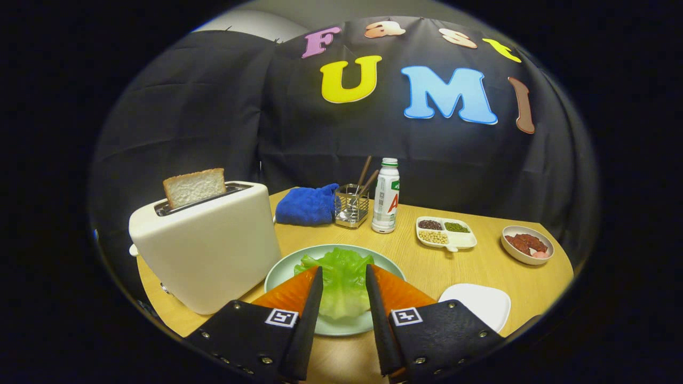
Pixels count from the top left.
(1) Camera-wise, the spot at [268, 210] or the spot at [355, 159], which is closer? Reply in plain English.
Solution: The spot at [268, 210] is closer to the camera.
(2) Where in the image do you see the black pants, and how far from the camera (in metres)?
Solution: I don't see the black pants anywhere in the frame.
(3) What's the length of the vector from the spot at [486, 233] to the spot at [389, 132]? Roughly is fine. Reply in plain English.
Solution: About 0.53 meters apart.
